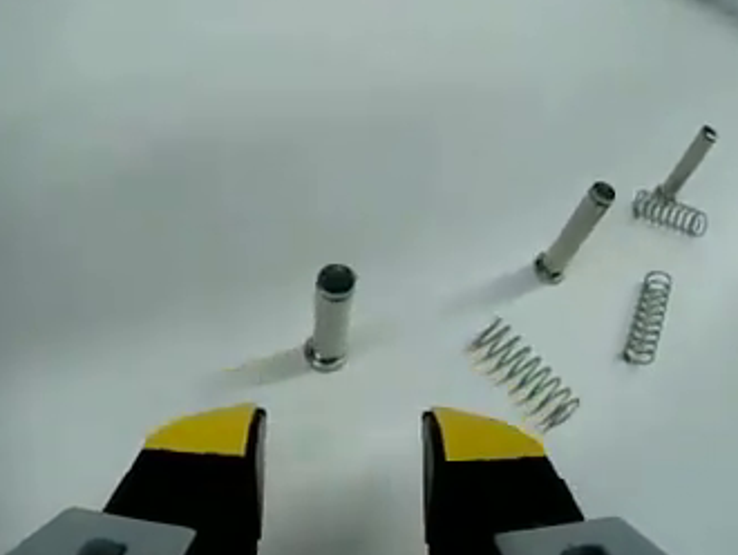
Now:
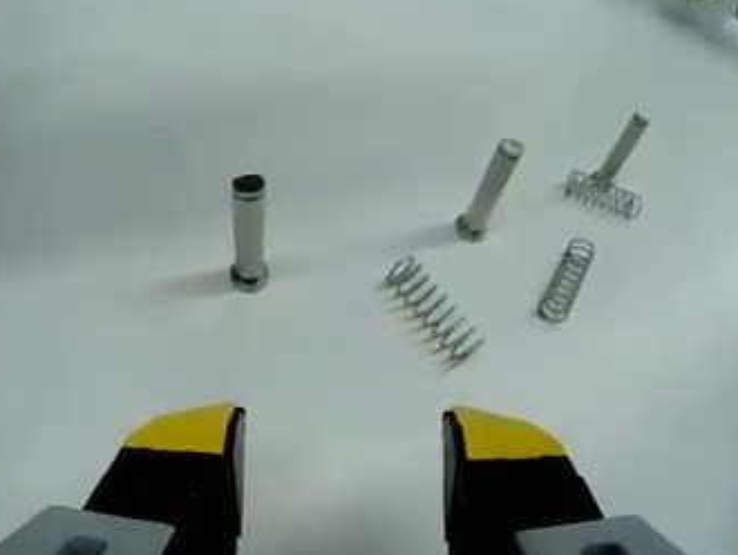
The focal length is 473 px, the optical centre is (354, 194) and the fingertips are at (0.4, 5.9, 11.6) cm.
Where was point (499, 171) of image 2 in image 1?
[587, 217]
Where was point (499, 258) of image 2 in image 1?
[579, 299]
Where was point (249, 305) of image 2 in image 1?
[332, 387]
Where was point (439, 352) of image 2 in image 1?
[535, 414]
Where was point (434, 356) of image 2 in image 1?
[531, 418]
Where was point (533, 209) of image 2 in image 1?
[604, 236]
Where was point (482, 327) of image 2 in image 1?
[572, 382]
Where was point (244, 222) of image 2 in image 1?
[329, 318]
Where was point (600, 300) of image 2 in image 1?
[677, 337]
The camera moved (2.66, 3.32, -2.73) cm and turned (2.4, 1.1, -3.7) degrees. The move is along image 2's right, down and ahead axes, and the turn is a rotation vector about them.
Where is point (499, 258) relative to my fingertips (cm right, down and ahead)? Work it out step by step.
In image 1: (579, 299)
Lens distortion: too large to triangulate
Depth ≈ 23.1 cm
Right of the camera ≈ 7.4 cm
Down from the camera ≈ 3.2 cm
From the fingertips = (right, down, depth) - fingertips = (7.4, 3.2, 23.1) - (0.4, 5.9, 11.6) = (7.0, -2.7, 11.5) cm
Is that point where the fingertips would close? no
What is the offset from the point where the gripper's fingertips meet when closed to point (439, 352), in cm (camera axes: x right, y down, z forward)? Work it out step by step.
In image 1: (535, 414)
Lens distortion: too large to triangulate
Depth ≈ 19.0 cm
Right of the camera ≈ 3.6 cm
Down from the camera ≈ 6.7 cm
From the fingertips = (right, down, depth) - fingertips = (3.6, 6.7, 19.0) - (0.4, 5.9, 11.6) = (3.2, 0.8, 7.4) cm
Is that point where the fingertips would close? no
